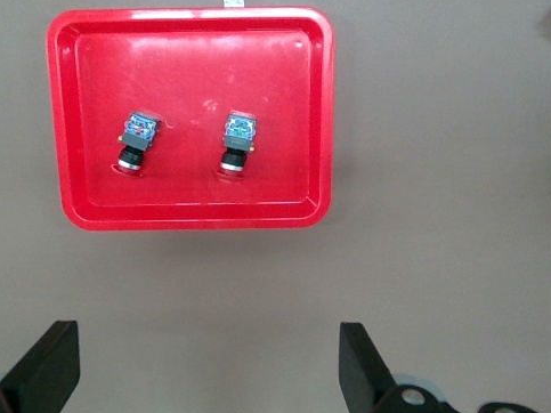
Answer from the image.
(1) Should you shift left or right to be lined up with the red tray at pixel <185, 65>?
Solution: Left
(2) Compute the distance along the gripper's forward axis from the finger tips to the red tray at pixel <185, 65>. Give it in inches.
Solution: 15.2 inches
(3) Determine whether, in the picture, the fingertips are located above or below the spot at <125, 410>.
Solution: Above
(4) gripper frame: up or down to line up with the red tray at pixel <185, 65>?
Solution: Up
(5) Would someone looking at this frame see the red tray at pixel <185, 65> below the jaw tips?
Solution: No
